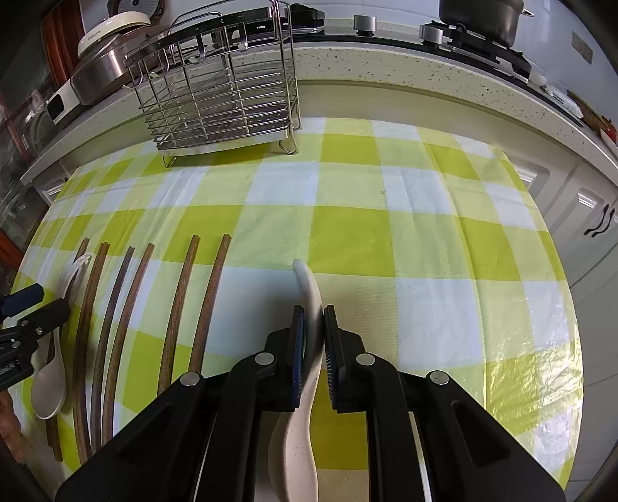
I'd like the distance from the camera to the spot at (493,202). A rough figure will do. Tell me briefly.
Close to 177 mm.
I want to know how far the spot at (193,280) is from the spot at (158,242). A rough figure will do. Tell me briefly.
roughly 58 mm
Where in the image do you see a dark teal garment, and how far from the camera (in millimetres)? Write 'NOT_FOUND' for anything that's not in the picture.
NOT_FOUND
